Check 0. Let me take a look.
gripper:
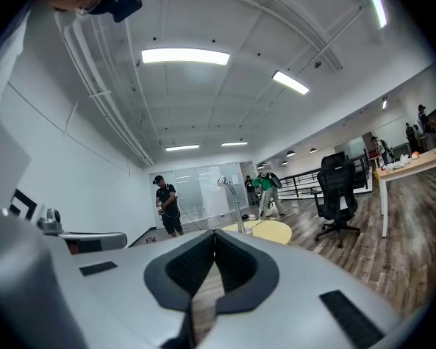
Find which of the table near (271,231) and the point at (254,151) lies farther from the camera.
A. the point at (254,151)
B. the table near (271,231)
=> A
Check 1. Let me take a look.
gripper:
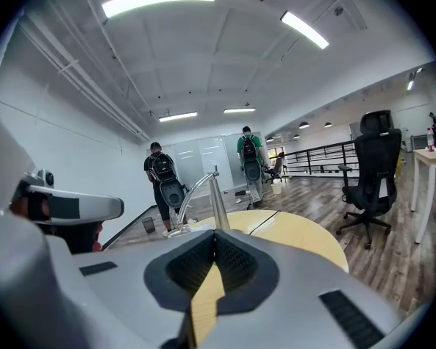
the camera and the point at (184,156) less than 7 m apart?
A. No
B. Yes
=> B
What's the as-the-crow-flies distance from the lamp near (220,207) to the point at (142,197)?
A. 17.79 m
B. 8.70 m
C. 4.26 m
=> C
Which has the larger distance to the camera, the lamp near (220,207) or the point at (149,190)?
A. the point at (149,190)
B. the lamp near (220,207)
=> A
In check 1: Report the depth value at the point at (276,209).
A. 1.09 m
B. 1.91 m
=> B
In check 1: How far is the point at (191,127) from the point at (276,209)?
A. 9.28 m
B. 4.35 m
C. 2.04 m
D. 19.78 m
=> B
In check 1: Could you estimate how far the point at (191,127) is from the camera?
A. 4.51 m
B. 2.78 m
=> A
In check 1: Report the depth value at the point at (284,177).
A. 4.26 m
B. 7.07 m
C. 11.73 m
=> A
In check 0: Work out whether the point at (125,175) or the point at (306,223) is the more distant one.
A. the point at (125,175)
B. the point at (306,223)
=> A
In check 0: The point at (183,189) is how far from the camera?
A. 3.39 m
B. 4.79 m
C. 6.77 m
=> B
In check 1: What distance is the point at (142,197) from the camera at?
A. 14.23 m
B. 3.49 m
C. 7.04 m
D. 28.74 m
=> B
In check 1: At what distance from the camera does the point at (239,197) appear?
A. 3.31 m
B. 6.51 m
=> A
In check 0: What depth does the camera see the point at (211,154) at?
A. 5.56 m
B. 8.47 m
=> A
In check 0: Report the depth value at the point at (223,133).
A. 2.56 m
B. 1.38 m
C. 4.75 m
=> C
